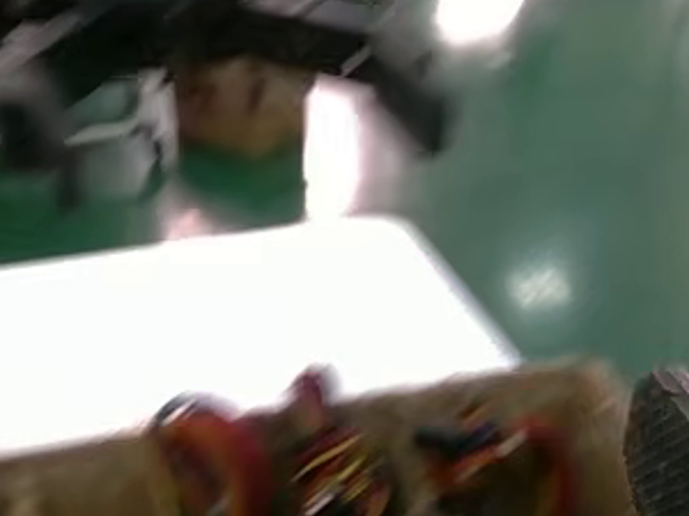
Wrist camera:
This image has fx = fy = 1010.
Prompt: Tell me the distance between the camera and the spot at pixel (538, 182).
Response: 2.98 m

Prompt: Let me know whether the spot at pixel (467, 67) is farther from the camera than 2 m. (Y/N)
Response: Y

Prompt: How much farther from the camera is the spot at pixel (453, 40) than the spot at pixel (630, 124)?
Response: 0.70 m

